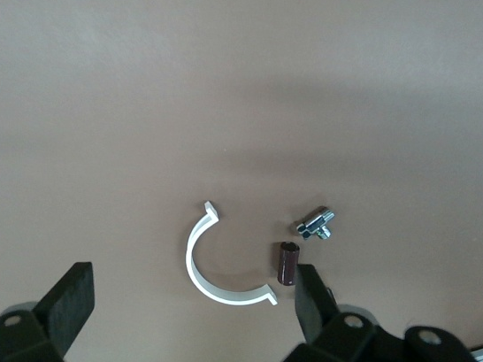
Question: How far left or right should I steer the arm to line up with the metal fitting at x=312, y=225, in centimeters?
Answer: right: 15.5 centimeters

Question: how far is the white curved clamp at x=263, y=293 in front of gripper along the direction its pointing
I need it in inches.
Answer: 14.4 inches

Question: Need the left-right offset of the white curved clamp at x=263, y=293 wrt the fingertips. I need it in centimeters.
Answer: right: 8.5 centimeters

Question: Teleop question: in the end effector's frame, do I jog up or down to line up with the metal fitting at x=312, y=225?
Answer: down

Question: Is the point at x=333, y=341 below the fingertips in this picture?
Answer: yes

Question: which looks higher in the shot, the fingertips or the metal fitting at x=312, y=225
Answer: the metal fitting at x=312, y=225

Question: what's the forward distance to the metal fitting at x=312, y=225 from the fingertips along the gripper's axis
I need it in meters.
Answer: 0.344 meters

